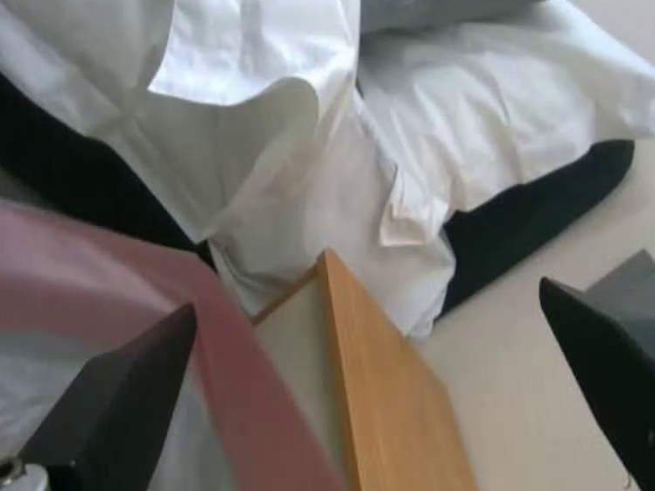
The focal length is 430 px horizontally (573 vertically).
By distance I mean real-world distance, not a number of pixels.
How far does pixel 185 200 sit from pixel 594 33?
0.578 metres

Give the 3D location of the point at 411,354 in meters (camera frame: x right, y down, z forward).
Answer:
(0.115, 0.113, 0.582)

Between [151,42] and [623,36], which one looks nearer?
[151,42]

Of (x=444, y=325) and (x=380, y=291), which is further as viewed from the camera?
(x=444, y=325)

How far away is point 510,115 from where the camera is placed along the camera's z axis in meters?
0.598

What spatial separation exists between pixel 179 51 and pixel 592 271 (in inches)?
23.87

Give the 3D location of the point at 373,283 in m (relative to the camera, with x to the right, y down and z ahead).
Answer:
(0.068, 0.042, 0.625)

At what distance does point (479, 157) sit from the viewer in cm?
60.8

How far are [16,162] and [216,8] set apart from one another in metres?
0.328

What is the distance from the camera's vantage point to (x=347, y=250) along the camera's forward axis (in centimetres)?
58.3

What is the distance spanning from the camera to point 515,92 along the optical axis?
0.595 m

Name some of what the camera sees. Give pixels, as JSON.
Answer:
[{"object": "pink band", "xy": [252, 385]}]

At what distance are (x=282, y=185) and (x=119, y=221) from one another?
0.254 meters

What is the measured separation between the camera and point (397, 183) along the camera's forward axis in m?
0.564

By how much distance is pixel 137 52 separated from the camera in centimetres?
36.8

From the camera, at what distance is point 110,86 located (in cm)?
38.0

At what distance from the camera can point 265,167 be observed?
32.4 centimetres

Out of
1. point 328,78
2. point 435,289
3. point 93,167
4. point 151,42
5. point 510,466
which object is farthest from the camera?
point 435,289
